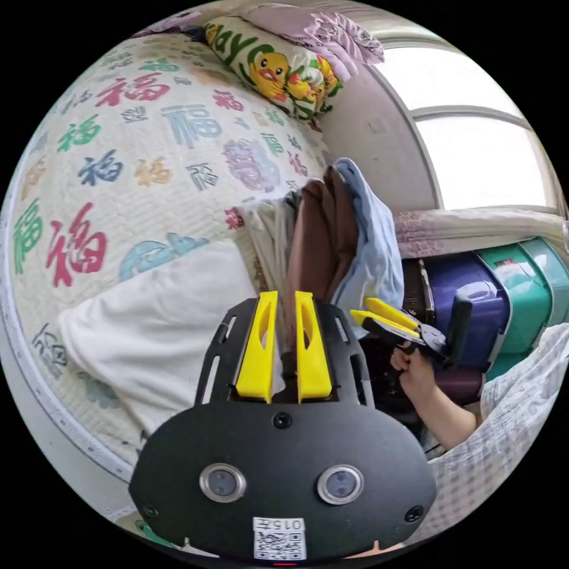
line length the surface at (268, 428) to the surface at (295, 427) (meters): 0.009
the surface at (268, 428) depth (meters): 0.044
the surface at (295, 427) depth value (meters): 0.044
